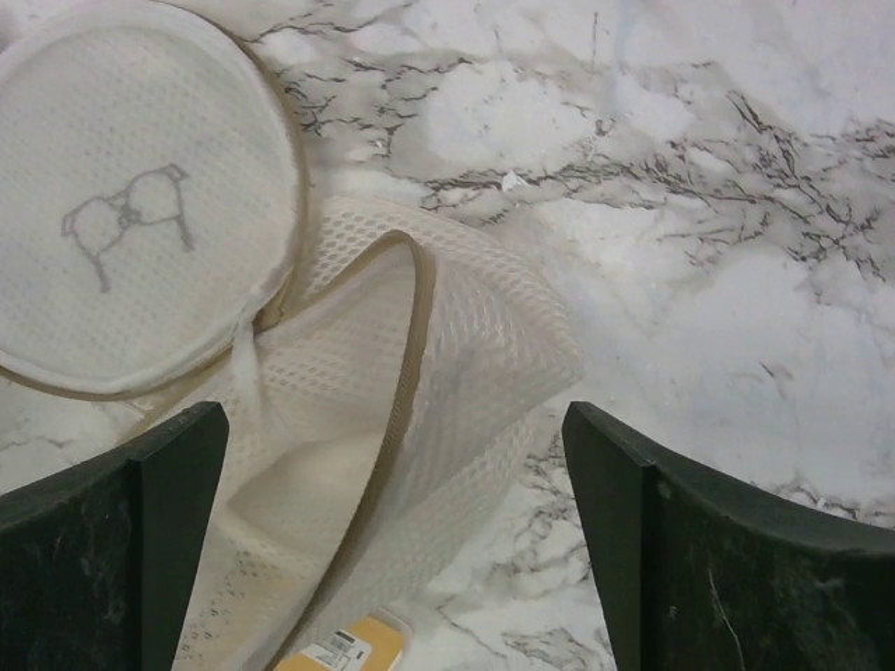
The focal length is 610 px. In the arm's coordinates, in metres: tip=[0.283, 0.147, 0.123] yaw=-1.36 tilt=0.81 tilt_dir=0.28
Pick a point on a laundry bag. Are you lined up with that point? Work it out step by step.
Laundry bag: pixel (144, 276)
Spot straight below the gripper: (396, 404)
Error right in the picture ~ -0.107 m
Error up in the picture ~ 0.037 m
Picture right, in the arm's axes = (cos(yaw), sin(yaw)) = (cos(-1.36), sin(-1.36)) = (0.209, -0.978)
Picture up, in the arm's axes = (-sin(yaw), cos(yaw)) = (0.978, 0.209)
Move = error right * picture right + error up * picture up = -0.107 * (0.209, -0.978) + 0.037 * (0.978, 0.209) = (0.014, 0.112) m
New position = tip + move = (0.283, 0.147) + (0.014, 0.112) = (0.297, 0.259) m
Distance to move = sqrt(0.014**2 + 0.112**2) = 0.113 m
Lined up (within 0.02 m)? 0.113 >= 0.02, so no
